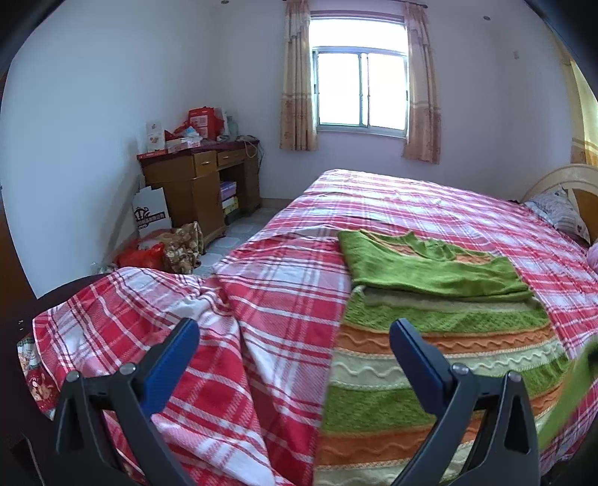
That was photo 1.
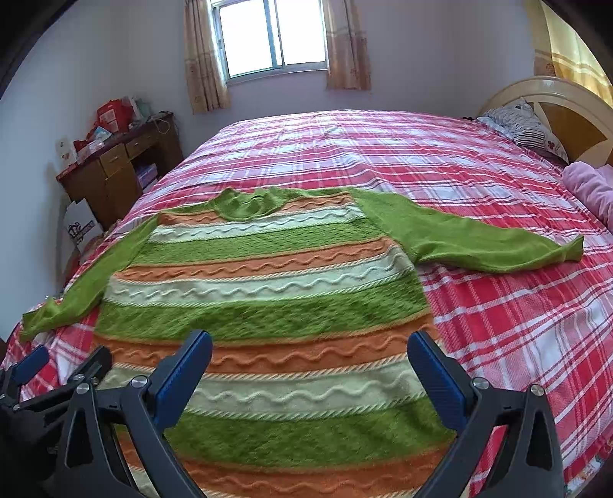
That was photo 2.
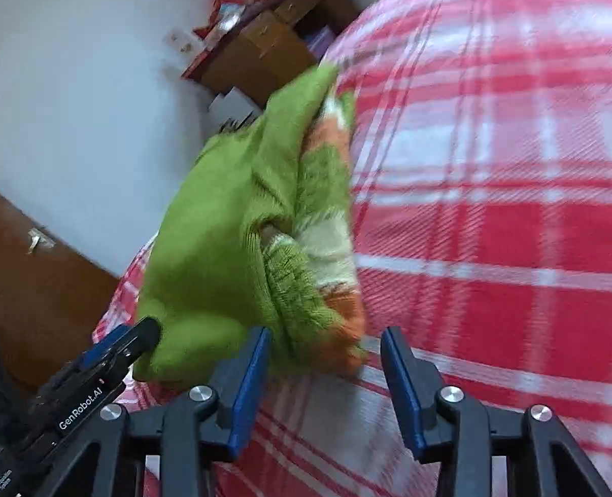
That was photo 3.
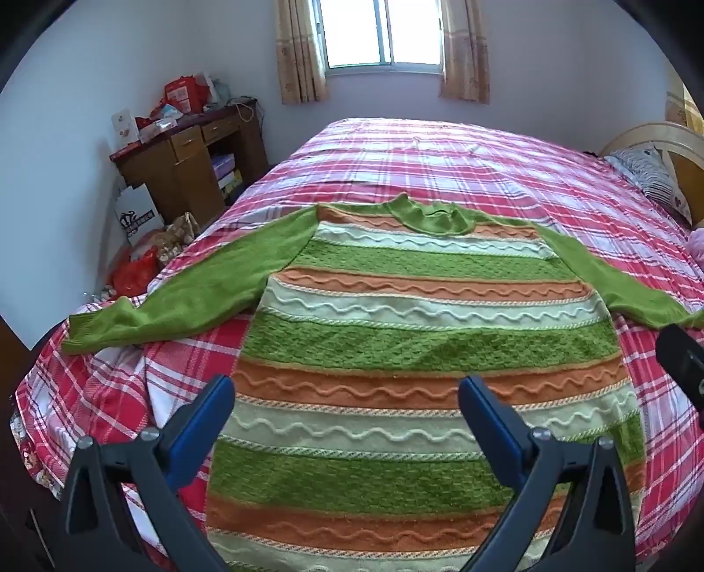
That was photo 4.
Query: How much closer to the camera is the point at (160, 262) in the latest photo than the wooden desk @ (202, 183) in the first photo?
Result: 28 cm.
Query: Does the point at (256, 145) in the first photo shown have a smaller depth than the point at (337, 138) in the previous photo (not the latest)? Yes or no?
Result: No.
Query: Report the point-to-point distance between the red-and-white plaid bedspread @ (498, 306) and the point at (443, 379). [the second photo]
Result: 19 cm.
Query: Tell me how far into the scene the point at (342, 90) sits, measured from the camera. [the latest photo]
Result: 163 cm.
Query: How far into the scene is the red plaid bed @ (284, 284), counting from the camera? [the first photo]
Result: 33 cm.
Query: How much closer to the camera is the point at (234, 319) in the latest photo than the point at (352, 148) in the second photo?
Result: 29 cm.
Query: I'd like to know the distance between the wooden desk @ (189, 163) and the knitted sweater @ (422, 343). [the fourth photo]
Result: 161 cm.
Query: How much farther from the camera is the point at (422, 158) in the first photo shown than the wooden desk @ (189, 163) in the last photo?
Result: 53 cm.
